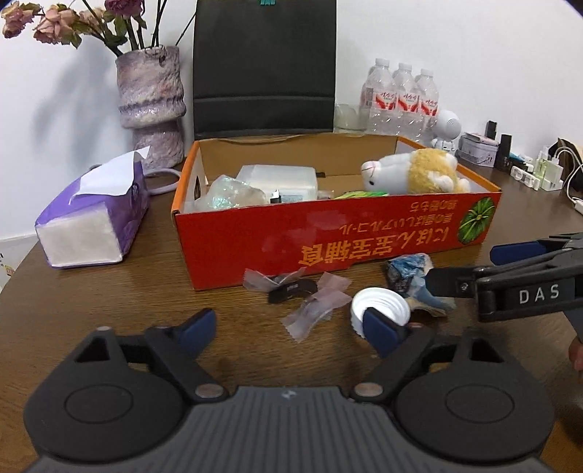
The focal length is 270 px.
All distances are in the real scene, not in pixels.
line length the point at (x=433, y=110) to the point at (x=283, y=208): 0.582 m
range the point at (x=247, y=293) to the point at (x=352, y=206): 0.105 m
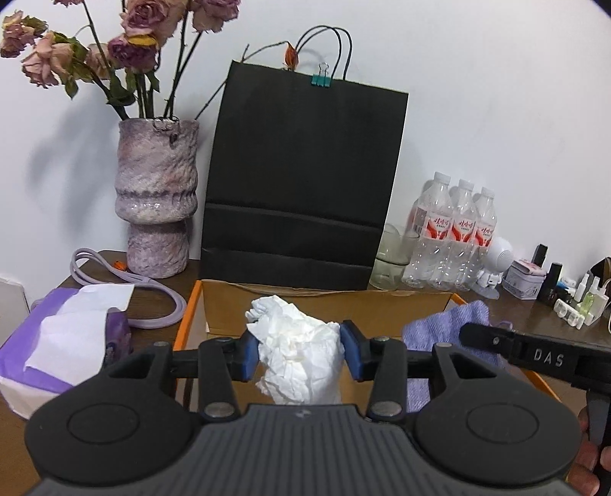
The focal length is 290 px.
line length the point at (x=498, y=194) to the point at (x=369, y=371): 0.629 m
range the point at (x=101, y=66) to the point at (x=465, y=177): 0.677 m
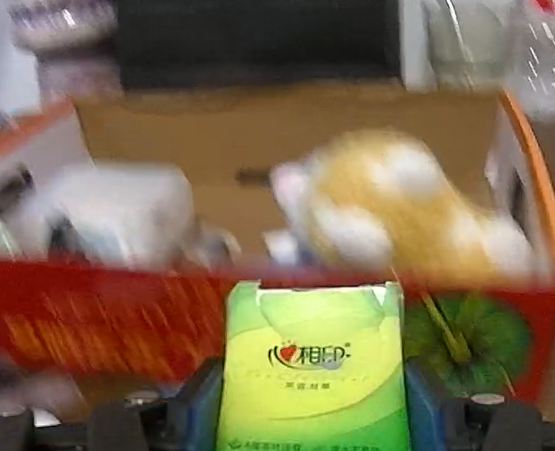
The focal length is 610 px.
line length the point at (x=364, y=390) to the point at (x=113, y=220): 0.227 m
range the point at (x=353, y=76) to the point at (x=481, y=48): 0.143 m
